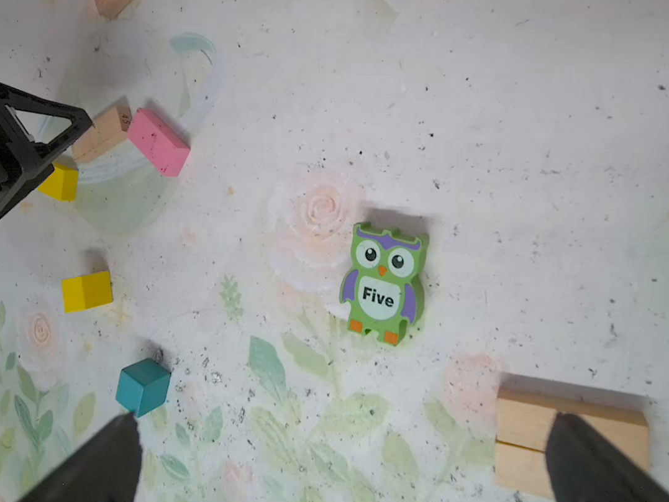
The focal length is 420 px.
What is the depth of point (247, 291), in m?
0.343
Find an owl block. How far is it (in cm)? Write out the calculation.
Position in the image: (382, 284)
Endpoints: (375, 331), (396, 229)
Apparent size = sqrt((396 - 375)^2 + (331 - 229)^2) = 104 px
Actual size ≈ 6.4 cm
Distance from the camera = focal length * actual size / apparent size = 420 * 6.4 / 104 = 25.8 cm
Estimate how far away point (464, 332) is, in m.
0.269
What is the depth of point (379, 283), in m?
0.274
